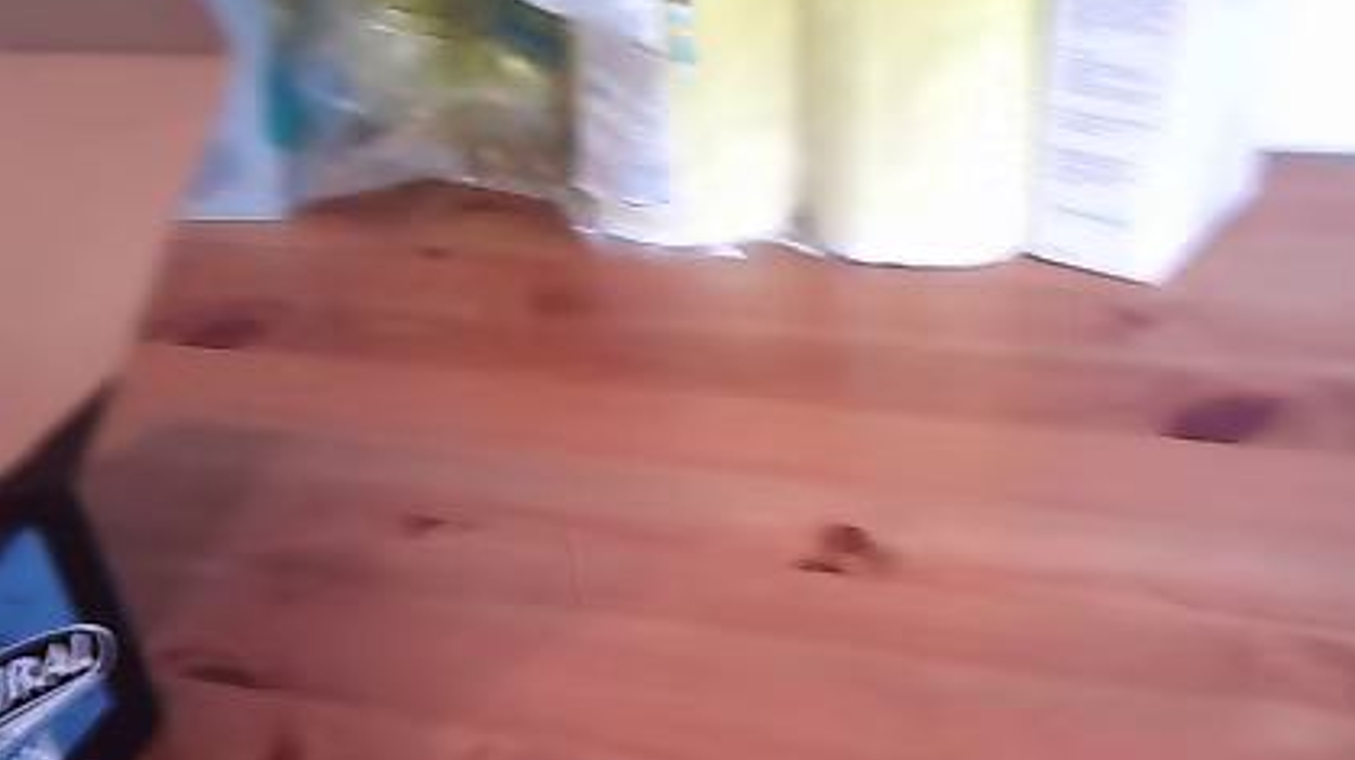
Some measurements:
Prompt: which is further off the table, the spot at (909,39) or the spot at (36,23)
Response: It's the spot at (36,23).

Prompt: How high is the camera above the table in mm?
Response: The camera is at 291 millimetres.

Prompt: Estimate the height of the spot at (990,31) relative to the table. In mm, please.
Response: Its height is 98 millimetres.

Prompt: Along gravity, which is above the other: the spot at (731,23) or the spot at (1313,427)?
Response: The spot at (731,23) is higher.

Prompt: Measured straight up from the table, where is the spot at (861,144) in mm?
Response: It's 54 millimetres up.

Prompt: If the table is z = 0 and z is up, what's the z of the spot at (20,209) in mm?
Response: It's 137 millimetres up.

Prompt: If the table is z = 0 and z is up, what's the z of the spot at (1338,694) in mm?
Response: It's 0 millimetres up.

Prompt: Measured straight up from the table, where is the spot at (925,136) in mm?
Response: Its height is 59 millimetres.

